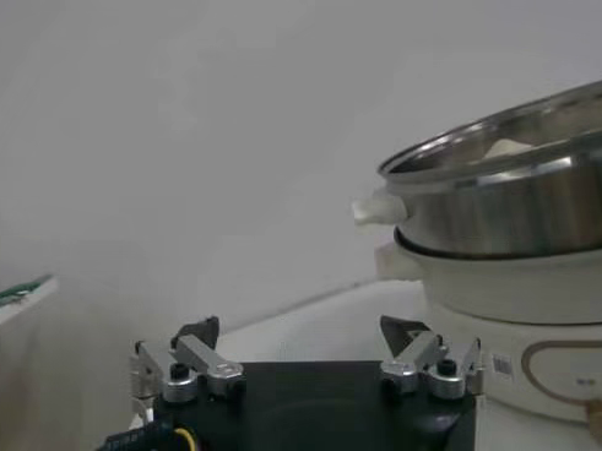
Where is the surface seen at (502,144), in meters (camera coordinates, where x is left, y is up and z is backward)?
(-0.213, 0.086, -0.443)

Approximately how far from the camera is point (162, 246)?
70.5cm

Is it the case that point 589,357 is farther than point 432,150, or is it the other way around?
point 432,150

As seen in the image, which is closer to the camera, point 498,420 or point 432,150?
point 498,420

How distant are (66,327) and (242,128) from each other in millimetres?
497

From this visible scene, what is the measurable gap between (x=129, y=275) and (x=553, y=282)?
2.131 ft

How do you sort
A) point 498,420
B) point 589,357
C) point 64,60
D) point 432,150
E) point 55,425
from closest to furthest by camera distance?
point 589,357, point 498,420, point 432,150, point 64,60, point 55,425

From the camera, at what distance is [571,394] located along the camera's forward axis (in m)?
0.30

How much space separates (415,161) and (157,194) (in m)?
0.44

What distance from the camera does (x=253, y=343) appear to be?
64.4 cm

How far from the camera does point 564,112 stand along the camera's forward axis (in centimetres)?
47.0

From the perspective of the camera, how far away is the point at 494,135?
1.643 feet

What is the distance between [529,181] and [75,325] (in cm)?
76.5

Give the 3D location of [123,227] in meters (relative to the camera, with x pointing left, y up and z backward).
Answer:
(0.315, -0.003, -0.695)

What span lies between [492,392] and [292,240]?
0.42 meters

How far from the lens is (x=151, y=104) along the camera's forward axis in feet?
2.15

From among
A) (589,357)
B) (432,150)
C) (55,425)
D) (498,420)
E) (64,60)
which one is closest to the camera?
(589,357)

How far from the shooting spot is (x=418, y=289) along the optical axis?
63.8 centimetres

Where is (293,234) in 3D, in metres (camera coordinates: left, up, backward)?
(0.014, -0.016, -0.709)

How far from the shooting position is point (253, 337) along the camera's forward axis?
2.200 feet

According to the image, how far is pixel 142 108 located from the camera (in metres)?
0.66

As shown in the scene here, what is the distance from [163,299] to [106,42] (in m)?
0.45

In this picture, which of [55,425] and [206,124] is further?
[55,425]
